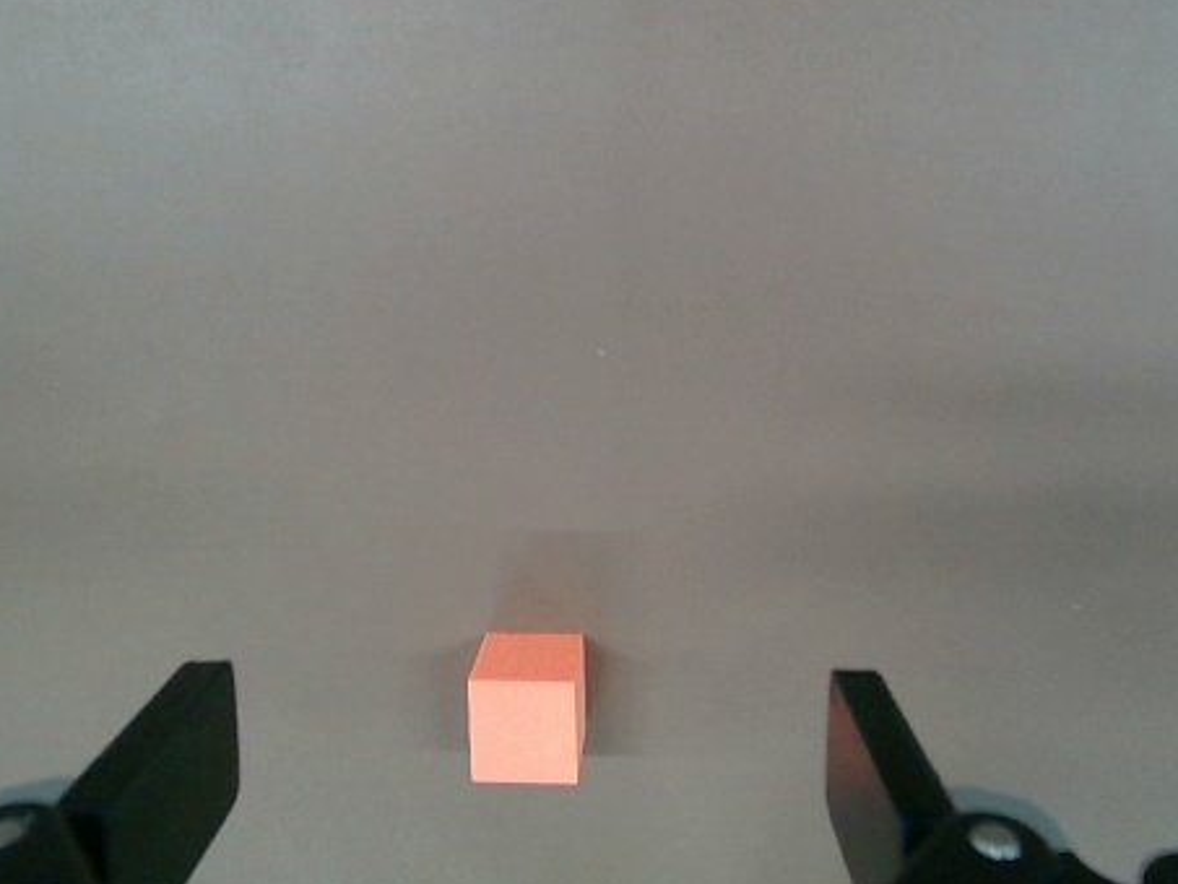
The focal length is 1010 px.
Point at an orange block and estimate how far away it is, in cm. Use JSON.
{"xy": [529, 705], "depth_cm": 56.2}
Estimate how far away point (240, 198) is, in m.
0.577
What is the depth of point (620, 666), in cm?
61.5
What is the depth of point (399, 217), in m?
0.574
